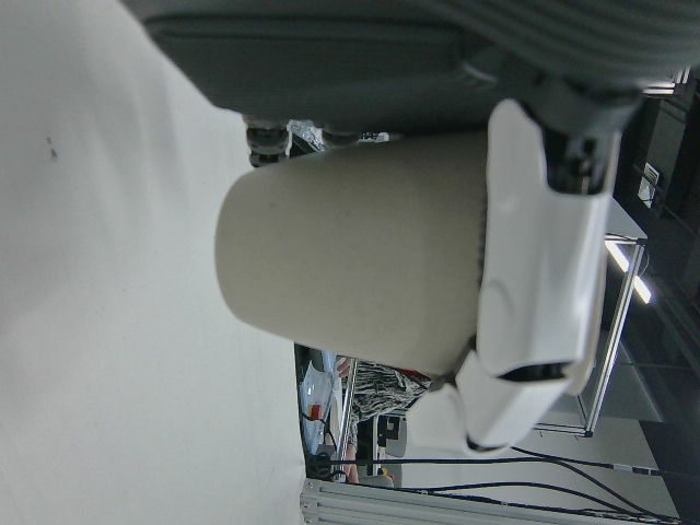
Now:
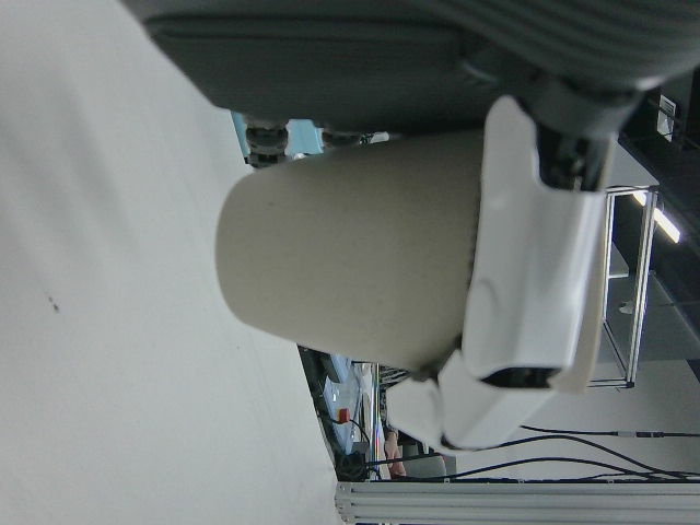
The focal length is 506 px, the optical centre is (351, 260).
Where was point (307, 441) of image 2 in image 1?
[285, 424]
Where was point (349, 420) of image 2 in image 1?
[320, 418]
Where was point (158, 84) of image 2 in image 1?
out of view
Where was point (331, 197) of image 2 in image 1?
moved
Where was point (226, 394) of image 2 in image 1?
[219, 342]
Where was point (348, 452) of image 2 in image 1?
[313, 452]
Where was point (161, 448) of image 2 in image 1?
[143, 379]
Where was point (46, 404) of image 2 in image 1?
[23, 271]
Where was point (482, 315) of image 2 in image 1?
moved
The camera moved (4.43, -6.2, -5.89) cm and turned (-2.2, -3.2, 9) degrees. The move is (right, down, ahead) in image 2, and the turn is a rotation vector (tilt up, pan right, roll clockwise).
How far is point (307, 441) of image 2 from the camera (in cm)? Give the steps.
In image 1: (285, 424)
Lens distortion: small
Without the rotation = (285, 424) rotated by (2.2, 3.2, -9) degrees = (339, 408)
Parallax in y = 408 - 441 = -33 px
Pixels from centre = 408 - 260 = 148 px
Depth = (focal length × move down - pixels from centre × move ahead) / parallax = (506 × (-6.2) - 148 × (-5.89)) / (-33) = (-3137.2 - (-871.72)) / (-33) = -2265.48 / (-33) = 68.7 cm
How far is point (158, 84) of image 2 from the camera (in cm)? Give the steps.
In image 1: out of view, so can't triangulate
Depth ≈ 40.9 cm
